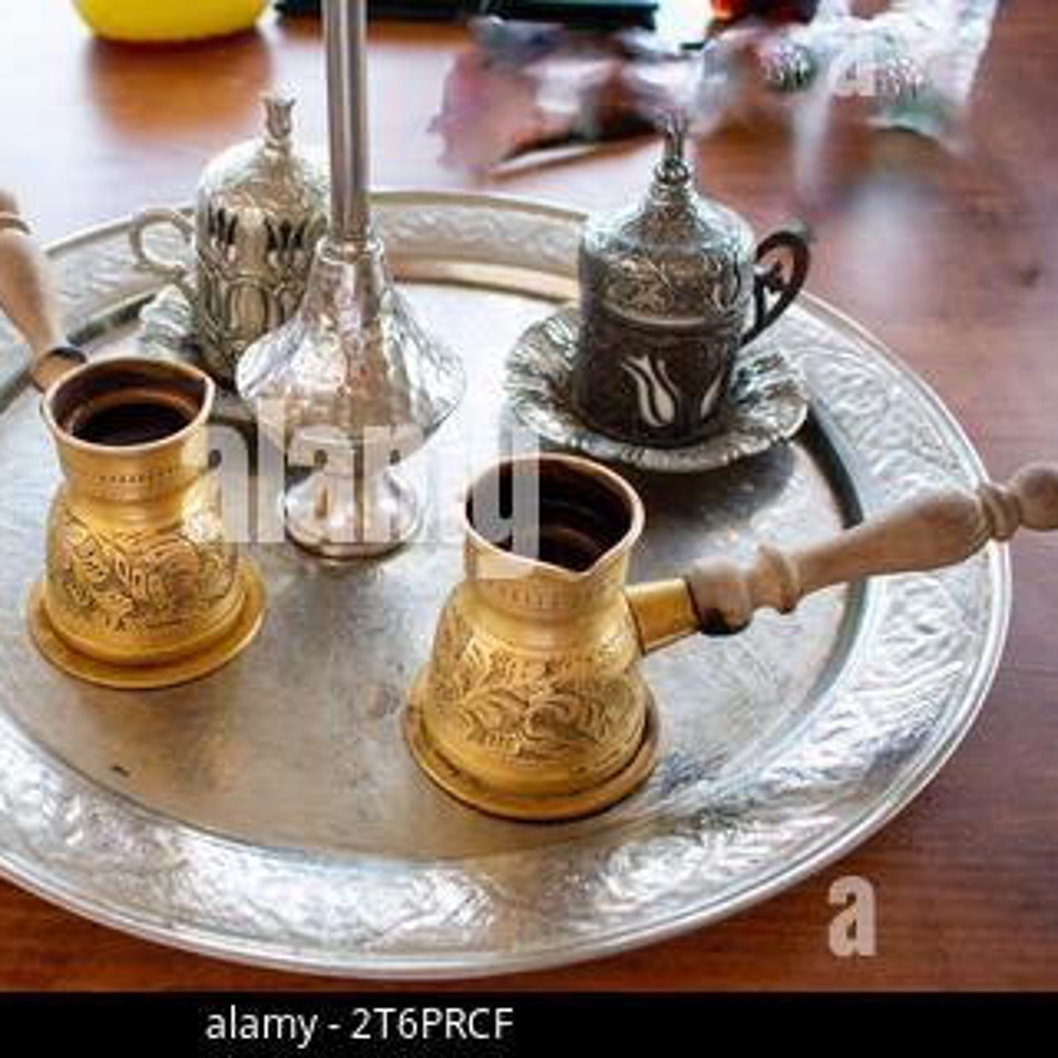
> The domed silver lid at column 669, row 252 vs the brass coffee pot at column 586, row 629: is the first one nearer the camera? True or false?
False
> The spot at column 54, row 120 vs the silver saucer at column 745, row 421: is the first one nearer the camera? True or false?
False
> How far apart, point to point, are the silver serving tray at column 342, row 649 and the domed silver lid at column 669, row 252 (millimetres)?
173
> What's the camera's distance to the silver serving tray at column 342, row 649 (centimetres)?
79.4
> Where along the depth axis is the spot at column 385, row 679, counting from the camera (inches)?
30.8
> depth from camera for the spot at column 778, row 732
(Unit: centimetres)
76.4
